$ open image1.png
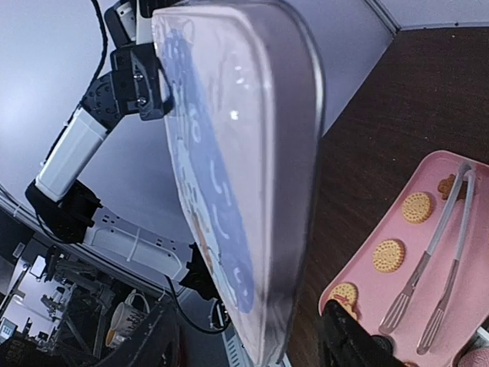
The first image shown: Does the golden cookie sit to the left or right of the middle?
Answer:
Right
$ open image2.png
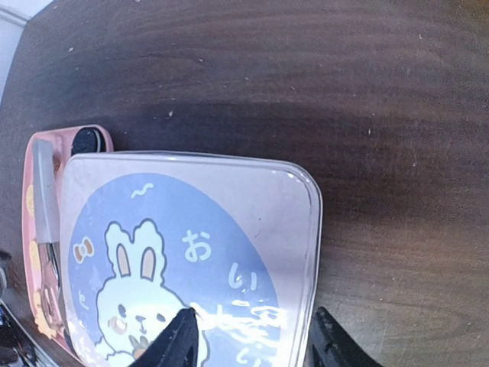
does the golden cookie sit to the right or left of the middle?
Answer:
Left
